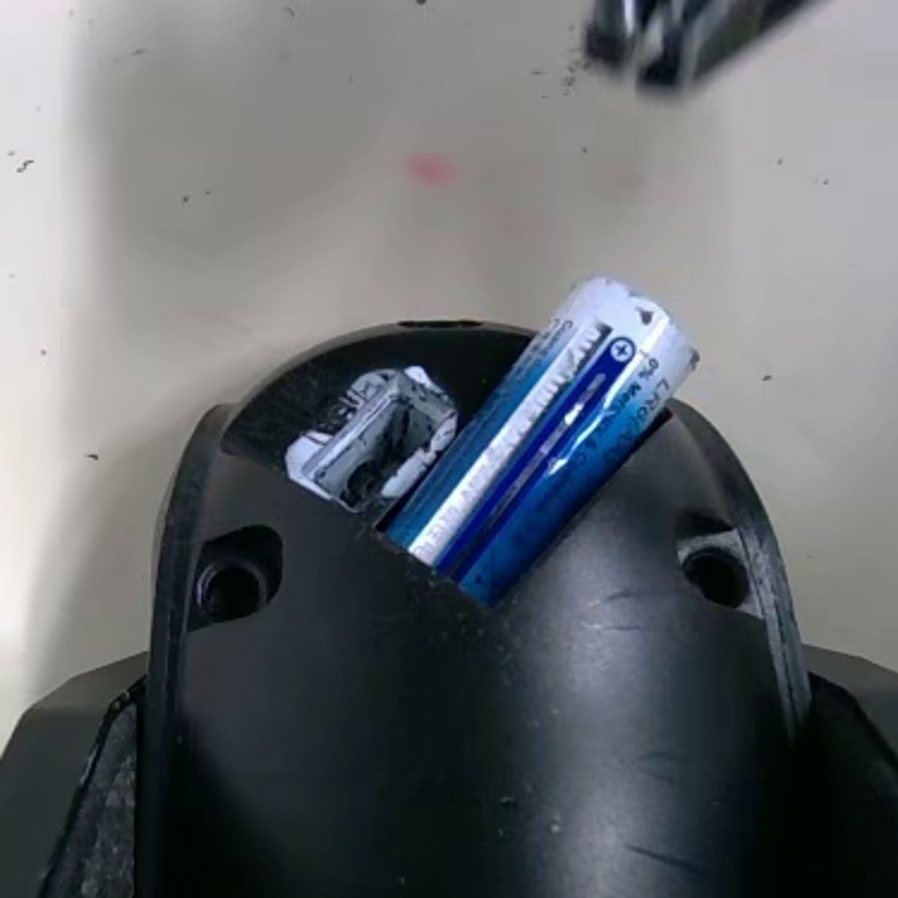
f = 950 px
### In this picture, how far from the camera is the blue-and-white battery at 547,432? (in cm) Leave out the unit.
8.1

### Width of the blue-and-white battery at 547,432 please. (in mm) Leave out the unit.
12

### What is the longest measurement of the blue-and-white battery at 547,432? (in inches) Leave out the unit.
1.2

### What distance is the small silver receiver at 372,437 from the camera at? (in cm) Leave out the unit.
8.6

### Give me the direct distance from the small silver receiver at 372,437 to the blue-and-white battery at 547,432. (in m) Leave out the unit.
0.016

